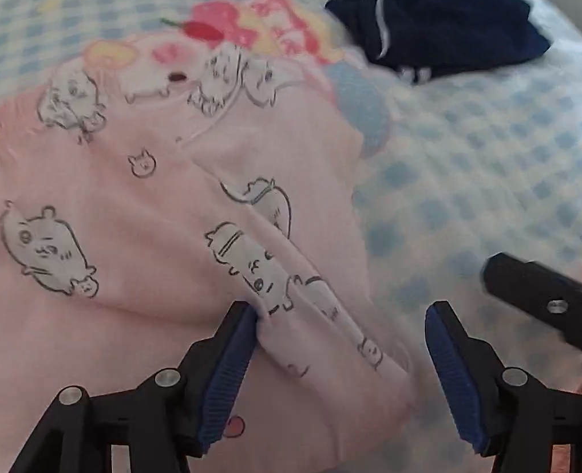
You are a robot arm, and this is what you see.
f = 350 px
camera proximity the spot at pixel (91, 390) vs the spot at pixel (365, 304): the spot at pixel (91, 390)
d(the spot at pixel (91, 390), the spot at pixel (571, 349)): 25 cm
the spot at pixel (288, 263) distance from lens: 13 cm
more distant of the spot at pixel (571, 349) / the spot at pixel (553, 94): the spot at pixel (553, 94)
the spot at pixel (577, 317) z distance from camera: 9 cm
